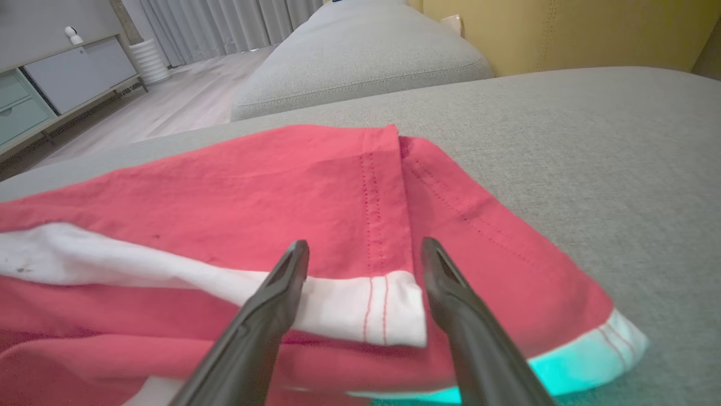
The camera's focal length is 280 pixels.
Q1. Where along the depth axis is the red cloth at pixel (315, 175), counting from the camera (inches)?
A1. 5.6 in

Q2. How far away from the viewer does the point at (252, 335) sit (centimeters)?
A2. 6.9 cm

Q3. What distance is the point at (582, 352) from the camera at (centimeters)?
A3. 9.2 cm

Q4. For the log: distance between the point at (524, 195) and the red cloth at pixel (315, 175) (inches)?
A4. 4.7 in

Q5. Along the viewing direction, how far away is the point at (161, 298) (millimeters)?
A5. 115 mm

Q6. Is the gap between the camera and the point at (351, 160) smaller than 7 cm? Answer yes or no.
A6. No

